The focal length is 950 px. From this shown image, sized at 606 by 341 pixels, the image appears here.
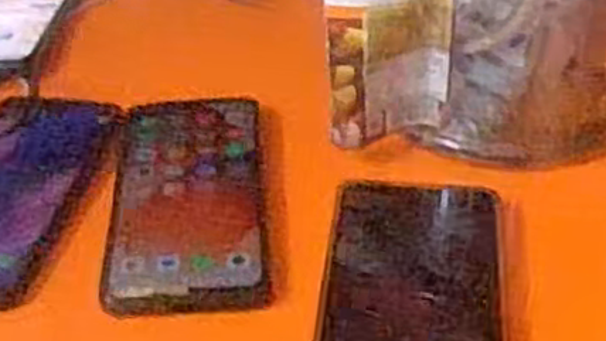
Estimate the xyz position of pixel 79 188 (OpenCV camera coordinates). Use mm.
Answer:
(-118, 10, 492)

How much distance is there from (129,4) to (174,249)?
12.13 inches

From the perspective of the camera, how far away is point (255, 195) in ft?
1.59

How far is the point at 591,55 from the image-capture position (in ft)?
1.60

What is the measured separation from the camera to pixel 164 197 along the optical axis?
48.1 centimetres

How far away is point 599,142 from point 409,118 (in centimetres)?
10.1

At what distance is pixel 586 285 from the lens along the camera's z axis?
1.706 ft

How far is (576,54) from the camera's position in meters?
0.48

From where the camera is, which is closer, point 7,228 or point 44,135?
point 7,228

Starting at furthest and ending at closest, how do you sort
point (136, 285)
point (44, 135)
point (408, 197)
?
point (44, 135)
point (408, 197)
point (136, 285)

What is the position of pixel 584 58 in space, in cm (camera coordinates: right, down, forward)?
(13.9, -5.5, 48.7)

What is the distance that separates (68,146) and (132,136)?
36 mm

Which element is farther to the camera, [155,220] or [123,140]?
[123,140]

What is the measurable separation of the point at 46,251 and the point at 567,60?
27.4 centimetres

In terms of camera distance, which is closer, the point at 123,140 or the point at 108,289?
the point at 108,289

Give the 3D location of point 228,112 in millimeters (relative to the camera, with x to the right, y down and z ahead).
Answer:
(-43, -33, 543)

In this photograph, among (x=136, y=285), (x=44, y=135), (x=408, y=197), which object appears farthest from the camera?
(x=44, y=135)

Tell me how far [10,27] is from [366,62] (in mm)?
294

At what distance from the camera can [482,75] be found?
0.50m

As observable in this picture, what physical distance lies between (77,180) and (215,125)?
85 millimetres

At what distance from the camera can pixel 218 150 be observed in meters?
0.51

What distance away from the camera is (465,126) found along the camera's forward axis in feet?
1.71

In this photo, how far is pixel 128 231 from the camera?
18.10 inches
